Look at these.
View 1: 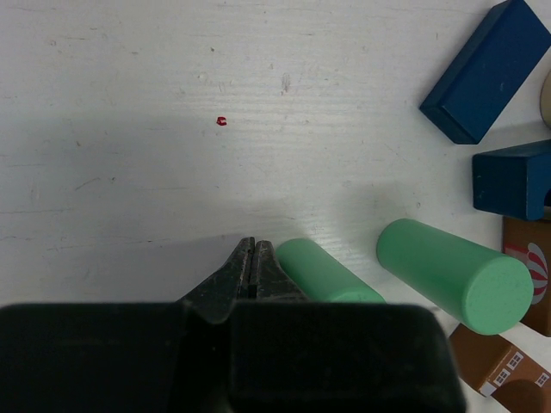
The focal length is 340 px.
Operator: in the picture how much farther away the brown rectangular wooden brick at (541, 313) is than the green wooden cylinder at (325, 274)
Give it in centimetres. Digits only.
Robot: 4.5
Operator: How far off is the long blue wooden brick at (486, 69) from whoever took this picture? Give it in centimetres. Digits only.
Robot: 14.8
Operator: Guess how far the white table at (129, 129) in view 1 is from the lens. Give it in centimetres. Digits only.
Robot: 13.8
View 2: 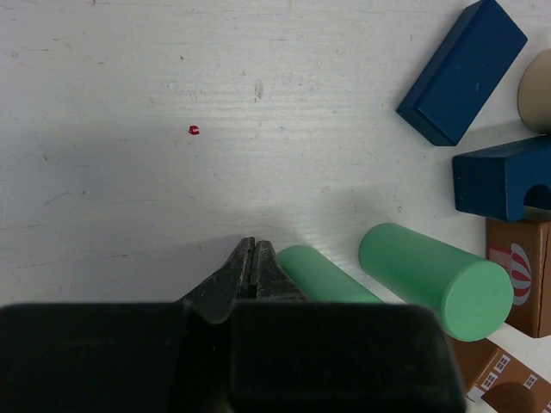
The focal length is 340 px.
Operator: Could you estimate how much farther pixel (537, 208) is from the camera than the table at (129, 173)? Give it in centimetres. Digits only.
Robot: 2.5
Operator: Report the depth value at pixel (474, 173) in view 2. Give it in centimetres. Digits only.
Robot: 15.8
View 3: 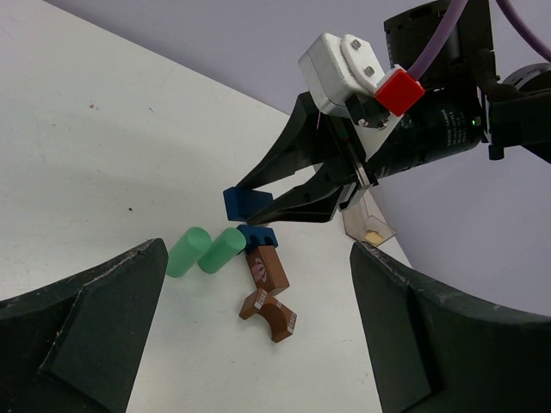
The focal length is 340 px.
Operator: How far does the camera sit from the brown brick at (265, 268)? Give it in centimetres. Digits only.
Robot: 42.7
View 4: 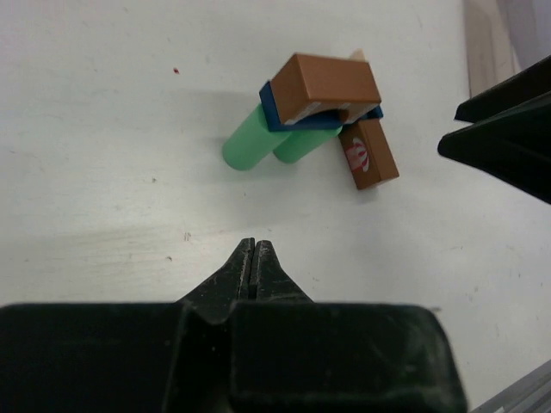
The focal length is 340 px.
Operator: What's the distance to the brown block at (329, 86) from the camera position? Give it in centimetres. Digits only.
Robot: 19.0
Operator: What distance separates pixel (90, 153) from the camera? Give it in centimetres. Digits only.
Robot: 22.0
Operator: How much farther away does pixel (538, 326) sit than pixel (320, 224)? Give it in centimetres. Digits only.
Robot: 12.4
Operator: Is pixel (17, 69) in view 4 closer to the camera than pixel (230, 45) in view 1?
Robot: No.
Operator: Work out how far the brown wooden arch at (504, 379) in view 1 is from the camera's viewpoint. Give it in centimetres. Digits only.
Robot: 16.5
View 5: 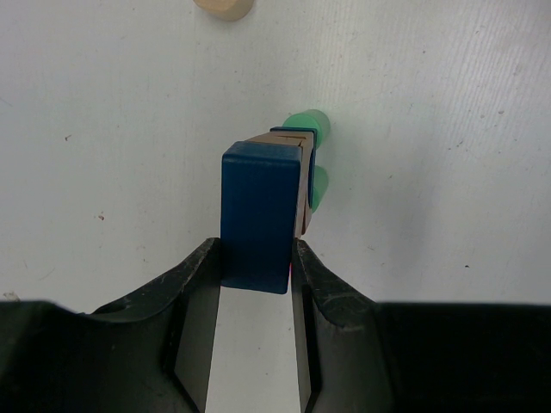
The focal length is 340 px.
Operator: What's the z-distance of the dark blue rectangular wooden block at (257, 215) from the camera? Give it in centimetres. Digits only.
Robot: 13.9
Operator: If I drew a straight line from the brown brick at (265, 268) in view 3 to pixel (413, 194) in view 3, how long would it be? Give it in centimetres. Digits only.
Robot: 58.7
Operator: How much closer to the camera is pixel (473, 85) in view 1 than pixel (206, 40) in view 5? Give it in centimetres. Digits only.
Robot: 13.9
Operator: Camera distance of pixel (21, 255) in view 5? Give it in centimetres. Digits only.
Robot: 43.1
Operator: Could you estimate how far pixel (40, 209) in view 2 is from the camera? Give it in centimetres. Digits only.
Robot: 13.3
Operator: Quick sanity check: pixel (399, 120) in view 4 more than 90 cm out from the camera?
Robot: No.
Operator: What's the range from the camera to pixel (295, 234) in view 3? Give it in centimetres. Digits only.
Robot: 55.9
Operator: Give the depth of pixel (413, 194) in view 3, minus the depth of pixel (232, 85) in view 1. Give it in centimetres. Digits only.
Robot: 72.1
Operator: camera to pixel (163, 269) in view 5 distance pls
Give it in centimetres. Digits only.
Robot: 37.7
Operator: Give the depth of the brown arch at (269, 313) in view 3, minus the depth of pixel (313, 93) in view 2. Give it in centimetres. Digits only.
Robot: 25.6
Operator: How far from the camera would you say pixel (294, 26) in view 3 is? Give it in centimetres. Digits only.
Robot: 65.3
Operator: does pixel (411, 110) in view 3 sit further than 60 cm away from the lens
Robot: No.
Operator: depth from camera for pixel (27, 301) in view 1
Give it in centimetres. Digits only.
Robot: 14.2
